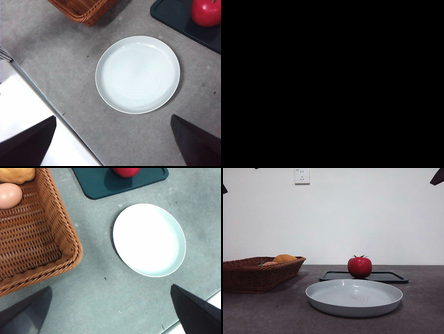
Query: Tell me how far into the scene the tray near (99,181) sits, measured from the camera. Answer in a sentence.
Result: Looking through the camera, the tray near (99,181) is about 415 mm away.
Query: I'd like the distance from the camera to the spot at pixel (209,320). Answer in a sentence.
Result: Relative to the camera, the spot at pixel (209,320) sits at a depth of 79 mm.
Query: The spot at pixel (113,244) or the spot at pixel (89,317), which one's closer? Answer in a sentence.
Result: Between the spot at pixel (89,317) and the spot at pixel (113,244), the one more in the foreground is the spot at pixel (89,317).
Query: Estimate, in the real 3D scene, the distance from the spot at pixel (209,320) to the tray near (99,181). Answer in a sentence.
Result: Going straight from the spot at pixel (209,320) to the tray near (99,181) covers 405 mm.
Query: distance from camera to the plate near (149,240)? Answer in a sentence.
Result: The plate near (149,240) sits 394 mm from the camera.
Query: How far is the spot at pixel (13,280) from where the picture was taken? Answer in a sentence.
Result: The spot at pixel (13,280) sits 262 mm from the camera.
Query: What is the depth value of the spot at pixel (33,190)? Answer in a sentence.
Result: The spot at pixel (33,190) sits 360 mm from the camera.
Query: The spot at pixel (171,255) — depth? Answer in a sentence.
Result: From the viewpoint of this photo, the spot at pixel (171,255) is 393 mm away.
